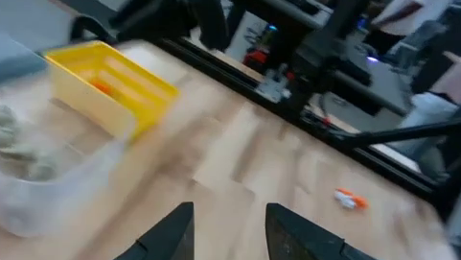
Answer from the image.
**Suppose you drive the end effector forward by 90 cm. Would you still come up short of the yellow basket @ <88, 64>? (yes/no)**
no

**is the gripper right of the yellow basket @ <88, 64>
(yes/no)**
yes

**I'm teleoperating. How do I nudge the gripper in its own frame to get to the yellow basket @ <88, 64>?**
left: 18.3 cm, up: 3.4 cm and forward: 38.8 cm

